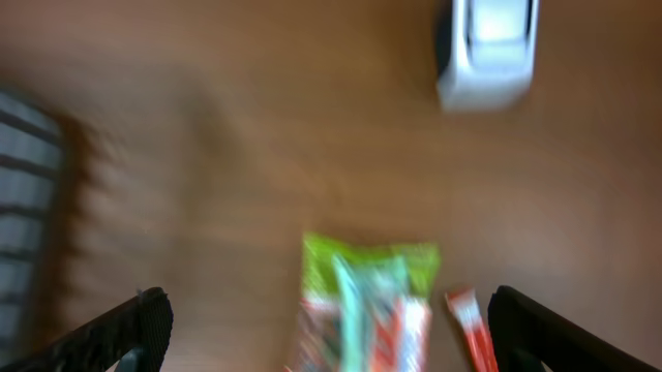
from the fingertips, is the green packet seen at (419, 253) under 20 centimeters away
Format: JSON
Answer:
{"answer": false}
